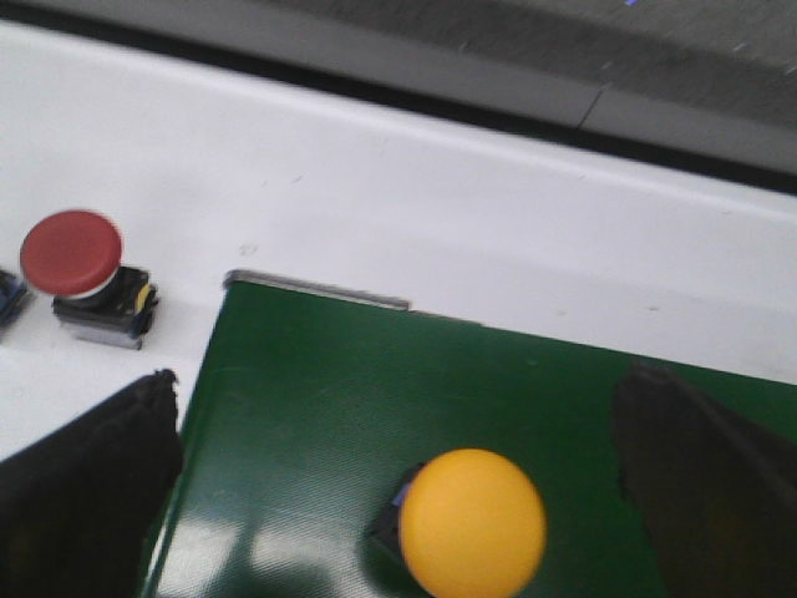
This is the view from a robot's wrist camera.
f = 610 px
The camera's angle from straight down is 23°.
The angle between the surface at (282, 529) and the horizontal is 0°.
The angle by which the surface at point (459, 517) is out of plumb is 83°.
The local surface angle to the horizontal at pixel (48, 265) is 2°.
